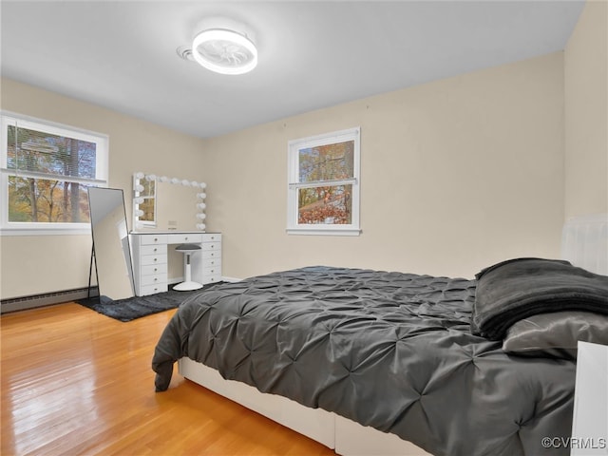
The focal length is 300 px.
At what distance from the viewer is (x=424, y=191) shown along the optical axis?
3254mm

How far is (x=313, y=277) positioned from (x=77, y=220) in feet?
11.1

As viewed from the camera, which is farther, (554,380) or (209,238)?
(209,238)

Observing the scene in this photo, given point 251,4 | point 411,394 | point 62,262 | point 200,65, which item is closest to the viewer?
point 411,394

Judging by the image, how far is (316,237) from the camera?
4.06 meters

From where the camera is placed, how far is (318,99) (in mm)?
3676

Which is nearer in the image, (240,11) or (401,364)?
(401,364)

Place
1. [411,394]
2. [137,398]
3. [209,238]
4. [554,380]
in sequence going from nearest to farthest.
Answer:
1. [554,380]
2. [411,394]
3. [137,398]
4. [209,238]

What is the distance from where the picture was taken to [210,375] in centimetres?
174

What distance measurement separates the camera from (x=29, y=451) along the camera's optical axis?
4.29ft

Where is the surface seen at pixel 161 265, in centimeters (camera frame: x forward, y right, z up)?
(424, -202, -53)

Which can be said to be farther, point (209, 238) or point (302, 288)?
point (209, 238)

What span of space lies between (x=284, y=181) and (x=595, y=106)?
3.25m

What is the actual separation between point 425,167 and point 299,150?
5.91ft

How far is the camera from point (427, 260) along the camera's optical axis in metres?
3.25

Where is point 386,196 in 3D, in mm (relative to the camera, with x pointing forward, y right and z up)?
(3508, 965, 374)

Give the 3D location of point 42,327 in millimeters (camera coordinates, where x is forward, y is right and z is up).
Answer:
(2846, -2494, -946)

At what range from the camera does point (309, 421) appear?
136cm

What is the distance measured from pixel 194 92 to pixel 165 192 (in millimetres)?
1796

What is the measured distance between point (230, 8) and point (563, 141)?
294 centimetres

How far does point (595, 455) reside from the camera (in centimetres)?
55

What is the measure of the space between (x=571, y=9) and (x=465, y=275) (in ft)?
7.44

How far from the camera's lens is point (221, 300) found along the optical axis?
166 centimetres
